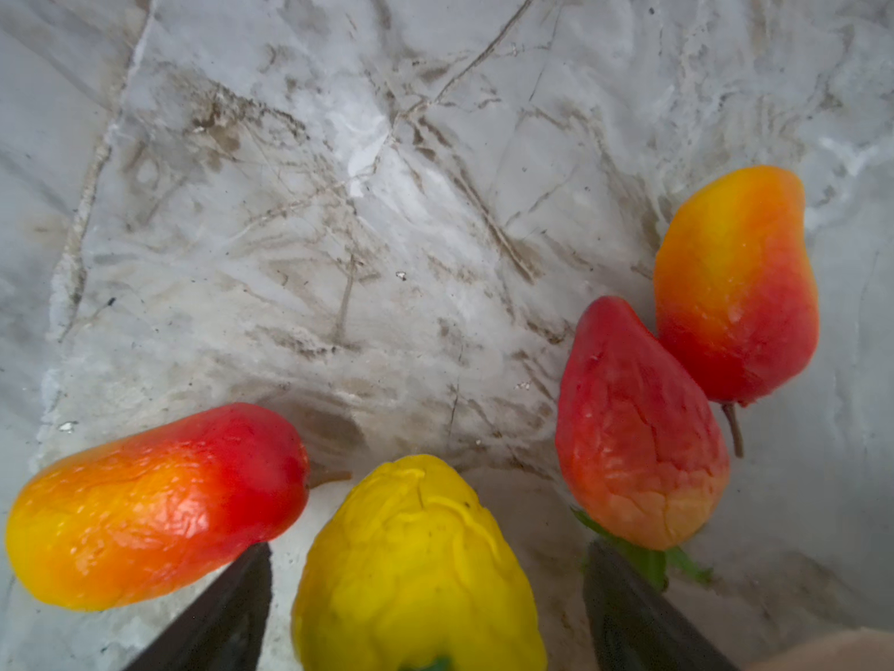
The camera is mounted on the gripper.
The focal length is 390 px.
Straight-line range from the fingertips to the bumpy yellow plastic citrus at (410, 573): 0.3 inches.
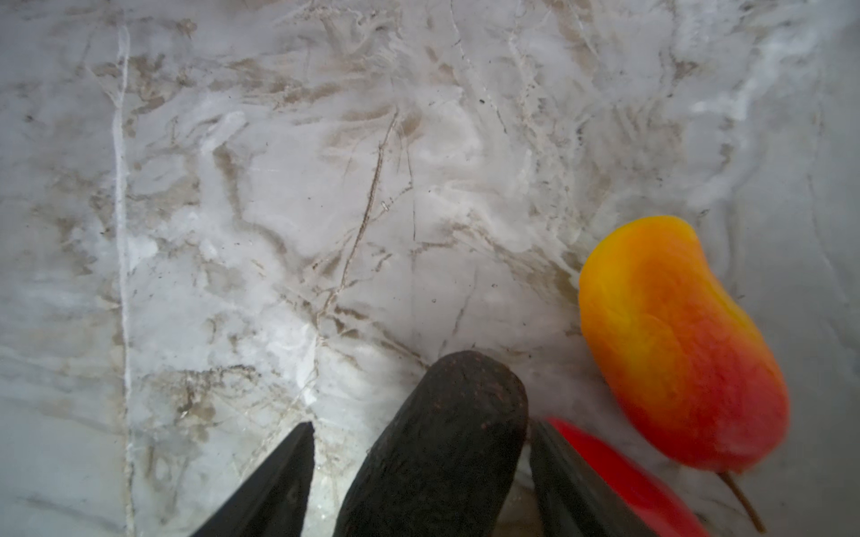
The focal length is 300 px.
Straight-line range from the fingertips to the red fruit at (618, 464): 2.7 inches.
